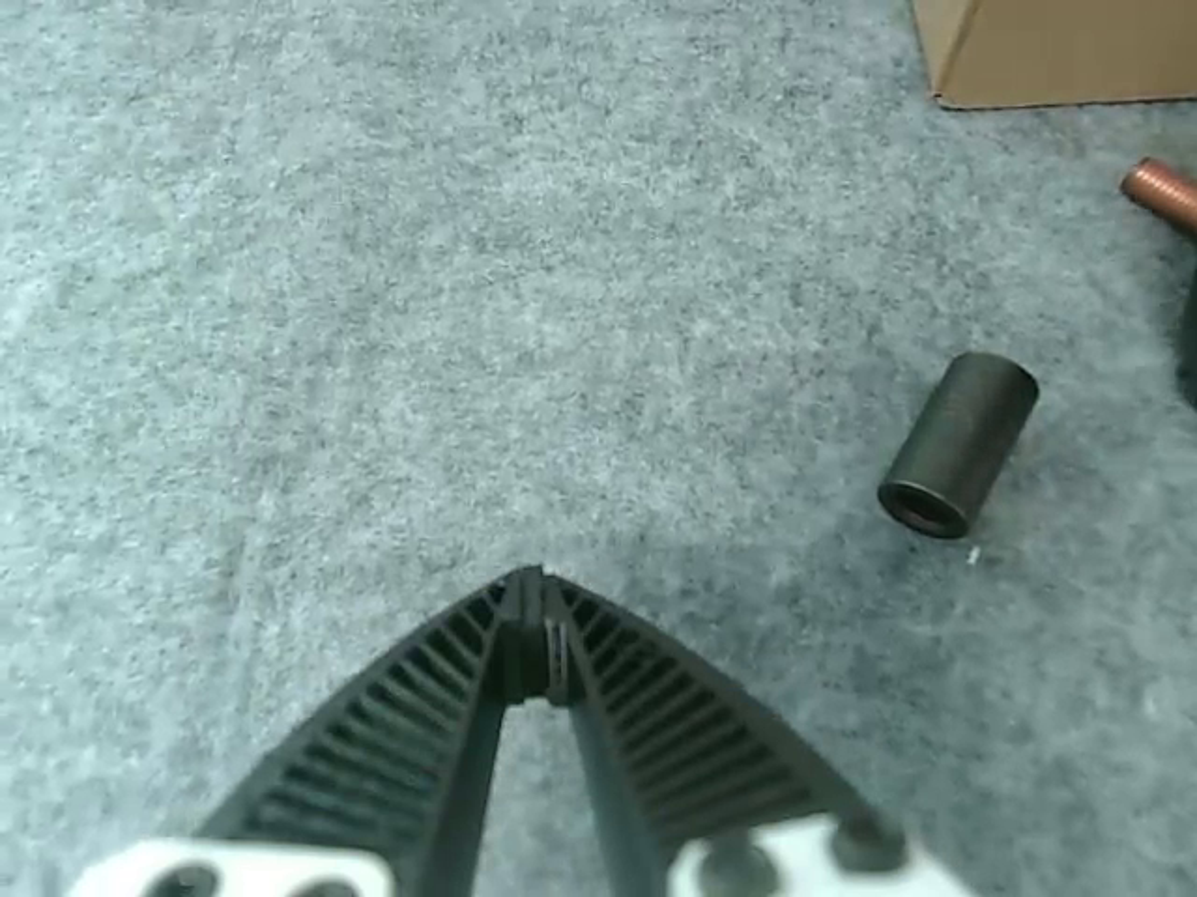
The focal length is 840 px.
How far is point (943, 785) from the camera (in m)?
0.150
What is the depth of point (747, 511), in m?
0.171
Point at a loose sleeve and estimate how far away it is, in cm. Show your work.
Position in the image: (960, 445)
Edges: (914, 530), (1002, 357)
Size in the image = sqrt((1002 - 914)^2 + (530 - 357)^2) = 194 px
True size ≈ 3.7 cm
Distance from the camera = focal length * true size / size in the image = 840 * 3.7 / 194 = 16.0 cm
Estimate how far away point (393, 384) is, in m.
0.186
